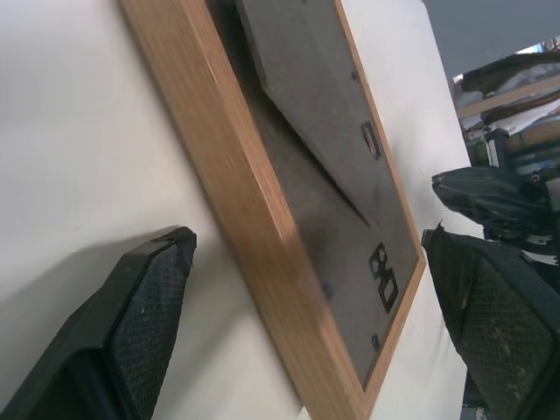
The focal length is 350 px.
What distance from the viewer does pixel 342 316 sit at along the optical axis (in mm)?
120

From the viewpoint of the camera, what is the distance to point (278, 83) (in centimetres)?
9.9

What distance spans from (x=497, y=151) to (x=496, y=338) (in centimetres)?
20.2

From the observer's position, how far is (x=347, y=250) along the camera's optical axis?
0.132 meters

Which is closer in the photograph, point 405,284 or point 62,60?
point 62,60

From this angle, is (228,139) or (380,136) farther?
(380,136)

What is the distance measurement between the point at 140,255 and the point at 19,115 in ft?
0.140

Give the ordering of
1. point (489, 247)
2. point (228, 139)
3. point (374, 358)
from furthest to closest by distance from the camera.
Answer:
point (374, 358) → point (228, 139) → point (489, 247)

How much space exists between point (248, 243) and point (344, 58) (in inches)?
4.33

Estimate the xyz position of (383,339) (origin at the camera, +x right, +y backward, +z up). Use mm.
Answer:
(43, -143, -53)

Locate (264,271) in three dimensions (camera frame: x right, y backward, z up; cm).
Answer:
(-0.5, -10.9, -1.9)

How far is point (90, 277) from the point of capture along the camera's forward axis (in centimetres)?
8.3

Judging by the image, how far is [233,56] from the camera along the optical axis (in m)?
0.097

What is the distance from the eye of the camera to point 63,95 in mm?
84

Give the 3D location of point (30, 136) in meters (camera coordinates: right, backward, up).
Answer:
(-0.057, -0.078, 0.017)

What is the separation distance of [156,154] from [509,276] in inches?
3.70

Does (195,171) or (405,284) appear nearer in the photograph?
(195,171)

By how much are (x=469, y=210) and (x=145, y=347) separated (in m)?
0.174

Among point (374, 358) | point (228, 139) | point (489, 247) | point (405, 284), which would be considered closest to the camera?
point (489, 247)

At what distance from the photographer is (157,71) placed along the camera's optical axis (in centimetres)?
10.0

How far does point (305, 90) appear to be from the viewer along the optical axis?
115mm

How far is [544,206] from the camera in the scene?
19.2 cm

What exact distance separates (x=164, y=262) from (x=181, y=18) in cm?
6.3
